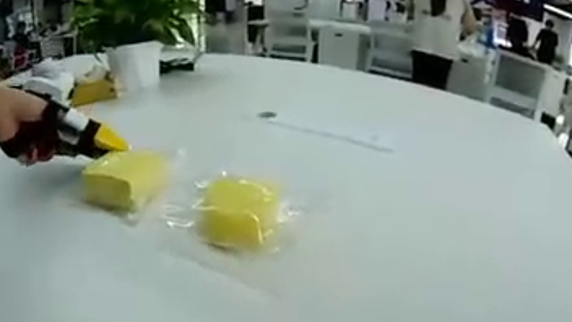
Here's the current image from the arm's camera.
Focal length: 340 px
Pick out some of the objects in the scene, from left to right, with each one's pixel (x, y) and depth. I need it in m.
1. yellow sponge package: [125, 181]; 0.365 m
2. yellow sponge package: [234, 212]; 0.319 m
3. white office chair: [286, 34]; 3.290 m
4. white office chair: [390, 47]; 2.812 m
5. white office chair: [517, 87]; 1.875 m

